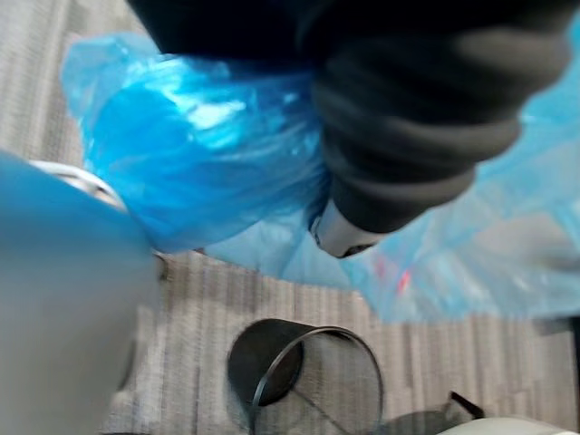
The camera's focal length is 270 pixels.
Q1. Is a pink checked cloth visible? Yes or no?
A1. no

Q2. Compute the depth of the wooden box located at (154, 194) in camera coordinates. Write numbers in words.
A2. not visible

